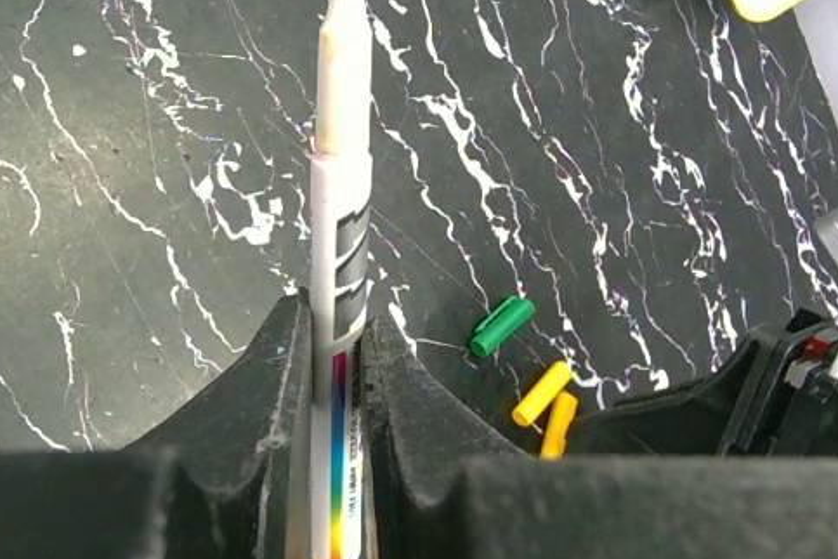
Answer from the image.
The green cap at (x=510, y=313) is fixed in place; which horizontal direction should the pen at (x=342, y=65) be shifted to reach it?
right
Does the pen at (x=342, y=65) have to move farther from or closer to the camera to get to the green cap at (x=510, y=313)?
farther
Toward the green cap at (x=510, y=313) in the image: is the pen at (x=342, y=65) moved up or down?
down
